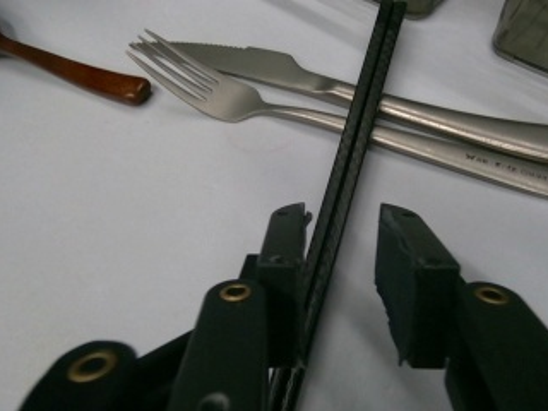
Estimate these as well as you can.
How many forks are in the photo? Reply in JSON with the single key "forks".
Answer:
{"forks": 1}
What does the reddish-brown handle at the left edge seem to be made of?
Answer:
wood
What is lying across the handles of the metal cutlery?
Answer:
the black chopsticks
Is the steel fork seen at column 223, row 95 or is the chopsticks seen at column 362, row 129 the farther one from the camera?
Answer:
the steel fork
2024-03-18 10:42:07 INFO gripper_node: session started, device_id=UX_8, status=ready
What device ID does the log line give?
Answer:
The device ID in the log line is UX_8.
